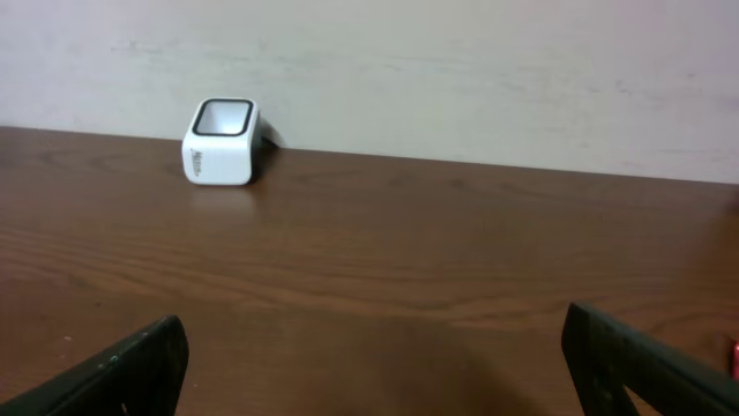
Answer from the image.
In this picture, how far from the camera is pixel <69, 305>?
12.2 inches
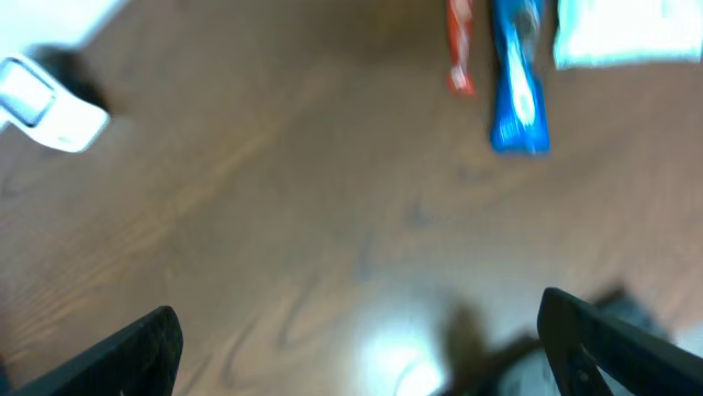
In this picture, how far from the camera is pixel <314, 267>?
17.8 inches
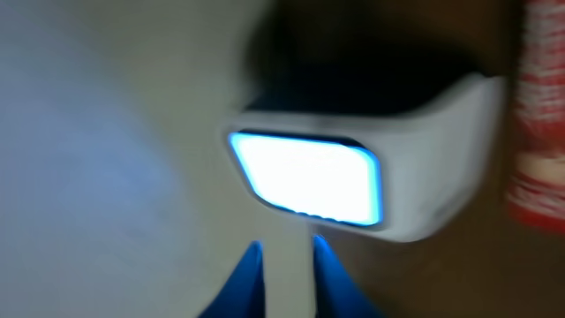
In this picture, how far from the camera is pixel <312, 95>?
5.7 inches
